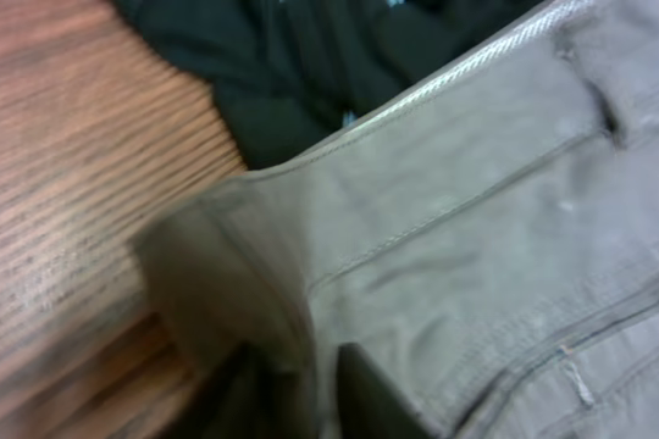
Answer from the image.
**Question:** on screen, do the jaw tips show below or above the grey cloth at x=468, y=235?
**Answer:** below

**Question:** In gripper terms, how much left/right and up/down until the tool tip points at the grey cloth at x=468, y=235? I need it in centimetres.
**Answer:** right by 5.9 cm and up by 0.9 cm

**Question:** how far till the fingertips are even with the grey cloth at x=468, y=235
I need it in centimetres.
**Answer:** 5.0 cm

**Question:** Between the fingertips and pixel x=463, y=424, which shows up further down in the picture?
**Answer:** pixel x=463, y=424

